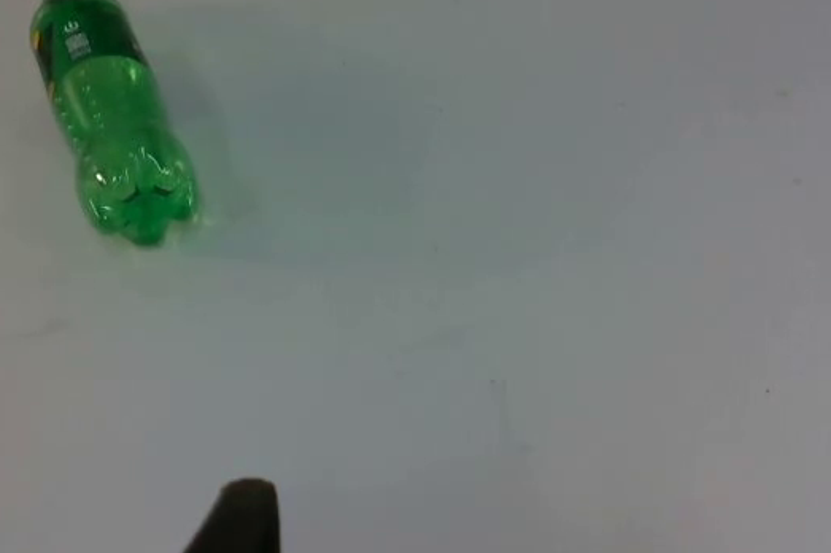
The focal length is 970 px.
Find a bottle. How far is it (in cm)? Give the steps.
Pixel: (134, 180)
Endpoints: (56, 118), (154, 76)
Span in the image = √((154 - 56)² + (118 - 76)²) = 107 px
Physical span ≈ 5.9 cm
Distance from the camera = focal length · physical span / span in the image = 970 · 5.9 / 107 = 53.5 cm
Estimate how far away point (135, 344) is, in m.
0.488
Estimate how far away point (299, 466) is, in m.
0.441
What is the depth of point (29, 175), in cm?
56.8
